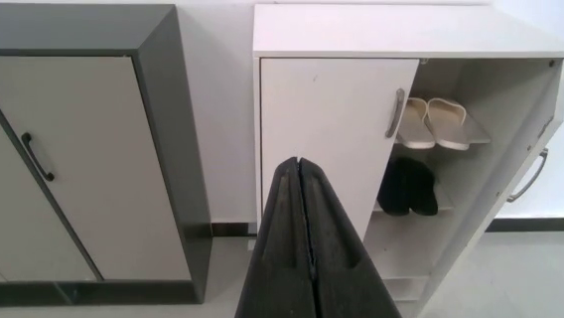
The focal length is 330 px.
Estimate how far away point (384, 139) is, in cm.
54.1
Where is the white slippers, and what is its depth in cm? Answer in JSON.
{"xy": [441, 117], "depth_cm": 64.4}
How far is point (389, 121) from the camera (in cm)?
51.8
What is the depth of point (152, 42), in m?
0.49
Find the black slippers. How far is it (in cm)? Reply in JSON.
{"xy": [407, 189], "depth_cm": 76.7}
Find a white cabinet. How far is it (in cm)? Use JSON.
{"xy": [403, 29], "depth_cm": 51.3}
